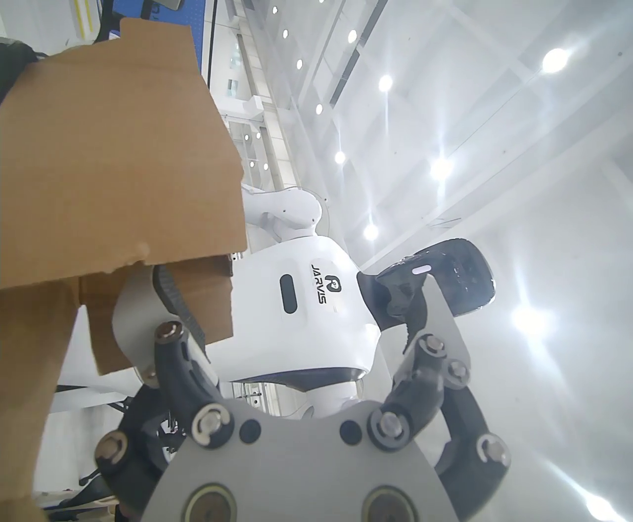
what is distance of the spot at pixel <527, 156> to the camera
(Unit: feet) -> 10.6
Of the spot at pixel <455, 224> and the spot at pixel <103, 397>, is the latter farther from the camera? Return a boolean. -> false
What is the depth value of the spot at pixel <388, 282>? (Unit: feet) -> 1.7
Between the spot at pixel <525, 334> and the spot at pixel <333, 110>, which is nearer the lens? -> spot at pixel <525, 334>
